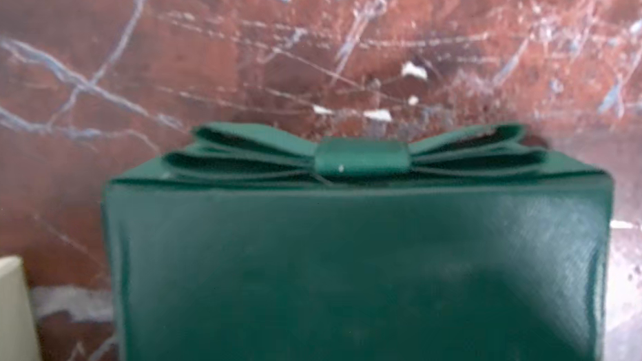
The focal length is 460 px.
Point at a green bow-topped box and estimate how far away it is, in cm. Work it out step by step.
Position in the image: (359, 292)
Edges: (117, 331), (600, 331)
Span in the image = 600 - 117 = 483 px
Physical span ~ 8.0 cm
Distance = focal length * physical span / span in the image = 460 * 8.0 / 483 = 7.6 cm
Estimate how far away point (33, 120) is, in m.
0.091
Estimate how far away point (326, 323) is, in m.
0.076
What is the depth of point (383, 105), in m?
0.096
